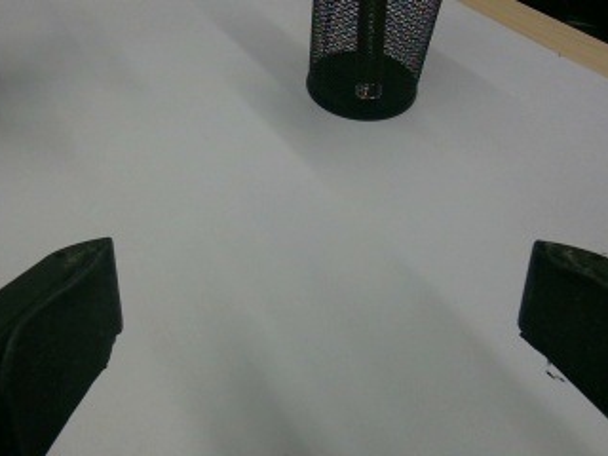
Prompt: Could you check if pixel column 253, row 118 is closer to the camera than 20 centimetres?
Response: No

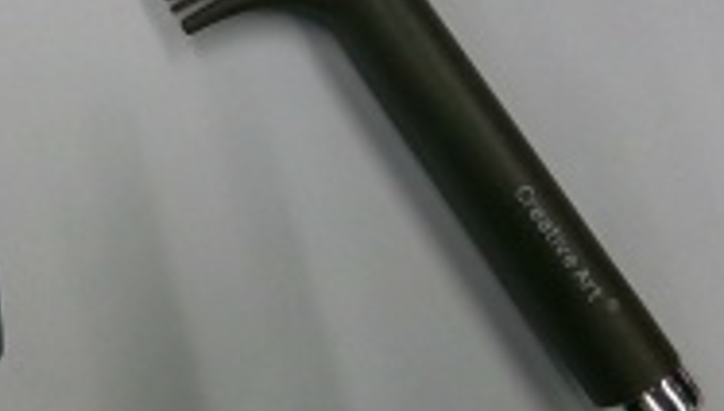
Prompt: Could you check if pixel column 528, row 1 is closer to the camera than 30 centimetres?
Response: Yes

